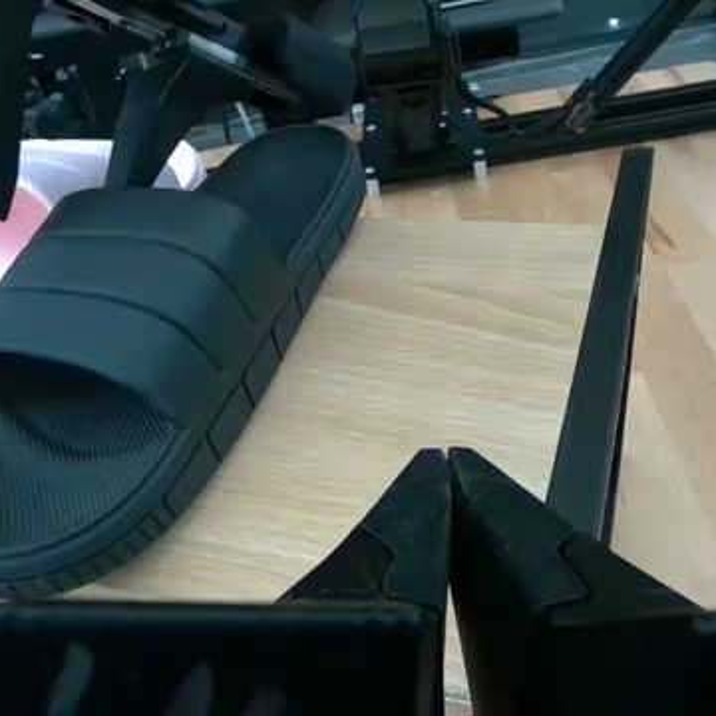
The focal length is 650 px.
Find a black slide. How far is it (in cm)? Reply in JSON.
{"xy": [134, 339], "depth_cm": 17.7}
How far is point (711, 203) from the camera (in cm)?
52.8
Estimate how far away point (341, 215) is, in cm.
27.0
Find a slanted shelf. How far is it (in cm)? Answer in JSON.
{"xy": [422, 358], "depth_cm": 23.0}
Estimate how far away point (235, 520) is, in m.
0.189
